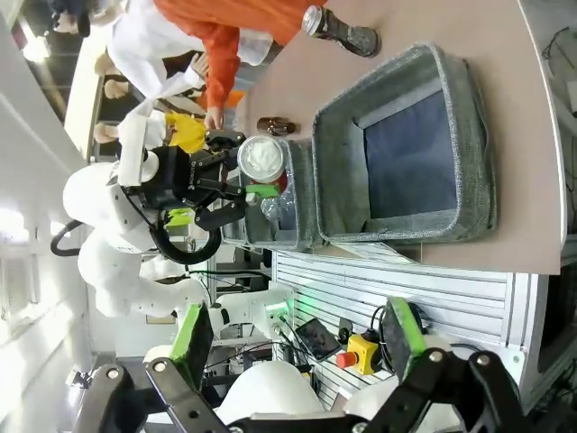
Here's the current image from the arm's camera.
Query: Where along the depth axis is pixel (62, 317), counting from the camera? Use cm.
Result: Approximately 335.5 centimetres
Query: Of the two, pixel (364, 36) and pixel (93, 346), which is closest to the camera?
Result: Pixel (364, 36)
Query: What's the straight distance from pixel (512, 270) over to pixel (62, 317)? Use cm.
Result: Approximately 453.0 centimetres
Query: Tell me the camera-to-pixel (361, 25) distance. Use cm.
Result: Approximately 54.6 centimetres
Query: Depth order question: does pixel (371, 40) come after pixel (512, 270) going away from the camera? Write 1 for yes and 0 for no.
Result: 1
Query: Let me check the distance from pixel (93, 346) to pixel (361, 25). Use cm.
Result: Approximately 576.2 centimetres
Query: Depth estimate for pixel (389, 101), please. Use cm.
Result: Approximately 47.7 centimetres
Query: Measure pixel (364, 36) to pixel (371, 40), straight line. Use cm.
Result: Approximately 1.4 centimetres
